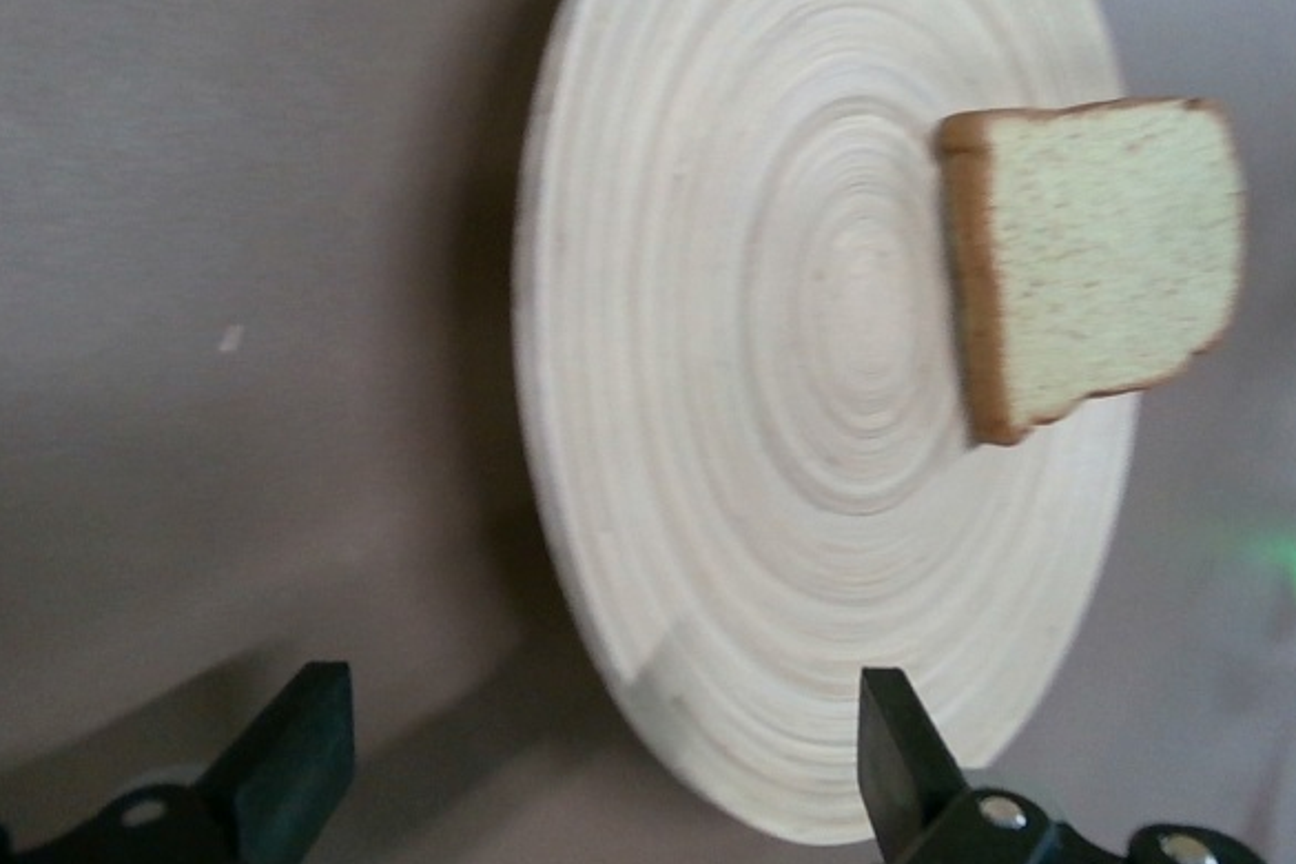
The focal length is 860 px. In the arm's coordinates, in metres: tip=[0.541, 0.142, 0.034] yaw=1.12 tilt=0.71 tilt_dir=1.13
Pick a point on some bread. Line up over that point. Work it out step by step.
Bread: at (1091, 216)
Where the gripper would land: (597, 678)
Offset right in the image: about 0.221 m
Offset up in the image: about 0.098 m
Image right, in the arm's axes = (cos(yaw), sin(yaw)) = (cos(1.12), sin(1.12)) = (0.436, 0.900)
Image up, in the arm's axes = (-sin(yaw), cos(yaw)) = (-0.900, 0.436)
Move = offset right * image right + offset up * image up = 0.221 * (0.436, 0.900) + 0.098 * (-0.900, 0.436) = (0.008, 0.242) m
Goal = tip + move = (0.541, 0.142) + (0.008, 0.242) = (0.549, 0.384) m
Distance to move = sqrt(0.008^2 + 0.242^2) = 0.242 m
Already lined up (within 0.02 m)? 0.242 >= 0.02, so no
